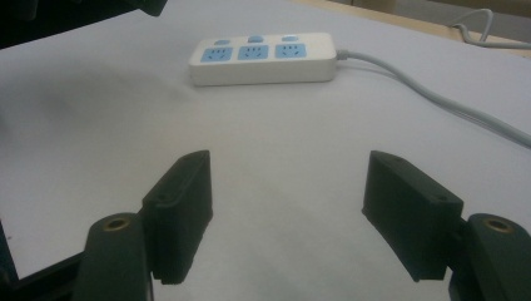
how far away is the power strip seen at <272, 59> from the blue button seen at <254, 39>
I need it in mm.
52
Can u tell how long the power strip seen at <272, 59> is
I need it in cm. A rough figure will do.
16
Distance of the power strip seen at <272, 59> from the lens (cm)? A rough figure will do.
29
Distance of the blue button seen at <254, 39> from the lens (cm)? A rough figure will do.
32
